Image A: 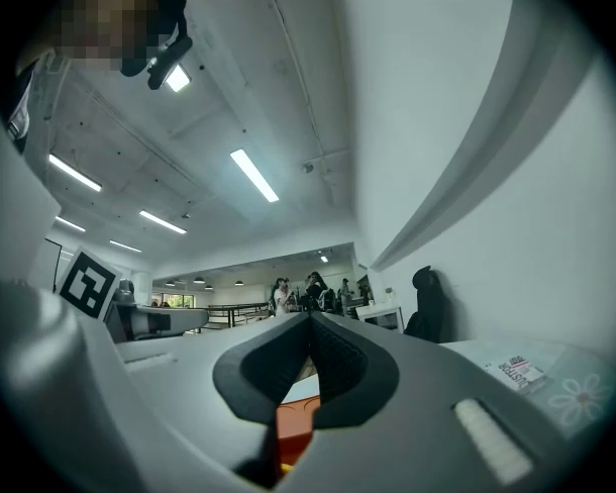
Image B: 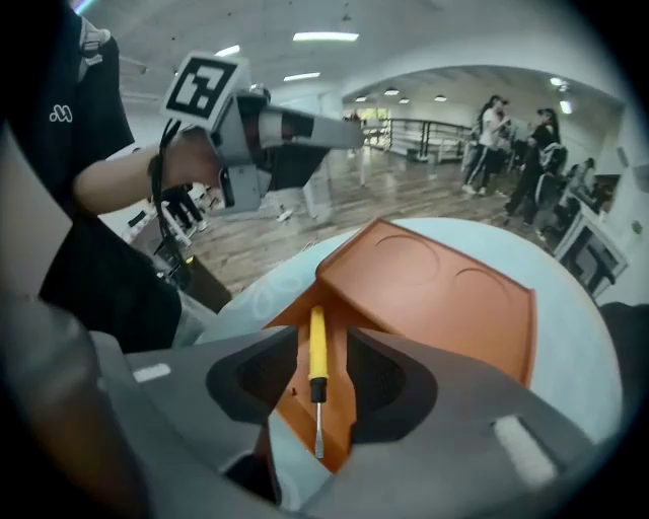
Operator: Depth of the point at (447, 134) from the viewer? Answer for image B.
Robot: around 229 centimeters
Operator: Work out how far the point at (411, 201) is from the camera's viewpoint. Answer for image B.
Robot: around 171 centimeters
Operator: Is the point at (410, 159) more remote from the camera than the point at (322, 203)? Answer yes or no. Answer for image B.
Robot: yes
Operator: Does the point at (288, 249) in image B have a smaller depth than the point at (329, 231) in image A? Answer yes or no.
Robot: yes
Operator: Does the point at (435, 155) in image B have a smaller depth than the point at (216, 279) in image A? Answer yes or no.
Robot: yes
